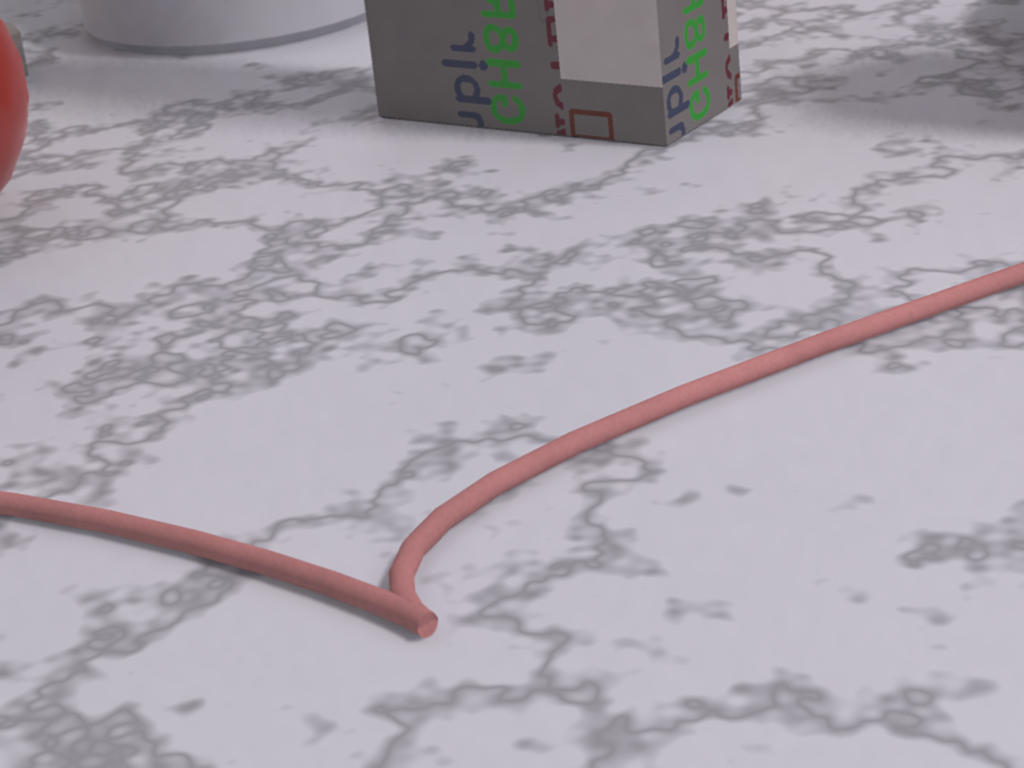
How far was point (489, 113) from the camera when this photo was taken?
0.586 metres

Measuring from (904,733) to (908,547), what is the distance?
0.054 meters

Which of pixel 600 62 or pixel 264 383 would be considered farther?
pixel 600 62

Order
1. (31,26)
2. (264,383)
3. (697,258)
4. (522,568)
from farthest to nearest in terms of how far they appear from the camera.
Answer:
(31,26)
(697,258)
(264,383)
(522,568)

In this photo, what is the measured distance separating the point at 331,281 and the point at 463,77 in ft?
0.356

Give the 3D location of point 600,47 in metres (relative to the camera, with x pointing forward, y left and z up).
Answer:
(0.559, -0.022, 0.083)

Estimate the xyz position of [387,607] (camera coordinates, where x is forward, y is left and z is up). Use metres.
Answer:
(0.354, 0.020, -0.035)

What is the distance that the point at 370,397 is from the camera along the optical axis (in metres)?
0.438

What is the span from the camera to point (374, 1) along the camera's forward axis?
0.593 meters

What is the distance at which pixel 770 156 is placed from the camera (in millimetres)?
547

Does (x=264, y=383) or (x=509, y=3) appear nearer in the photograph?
(x=264, y=383)

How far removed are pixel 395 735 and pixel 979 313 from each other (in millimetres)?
175

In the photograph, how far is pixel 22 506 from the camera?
1.316 feet

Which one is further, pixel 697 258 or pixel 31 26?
pixel 31 26

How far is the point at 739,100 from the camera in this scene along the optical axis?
0.588m

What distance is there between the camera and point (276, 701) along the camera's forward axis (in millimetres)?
338

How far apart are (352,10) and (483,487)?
0.337 meters

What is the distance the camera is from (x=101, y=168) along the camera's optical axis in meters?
0.592

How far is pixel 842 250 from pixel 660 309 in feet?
0.155

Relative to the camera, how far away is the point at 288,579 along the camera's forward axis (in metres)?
0.369

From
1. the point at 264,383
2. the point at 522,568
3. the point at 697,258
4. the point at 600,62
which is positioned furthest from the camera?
the point at 600,62

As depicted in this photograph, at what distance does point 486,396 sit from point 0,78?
16.4 cm

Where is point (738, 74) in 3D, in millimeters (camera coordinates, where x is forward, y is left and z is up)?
(586, -59, 80)
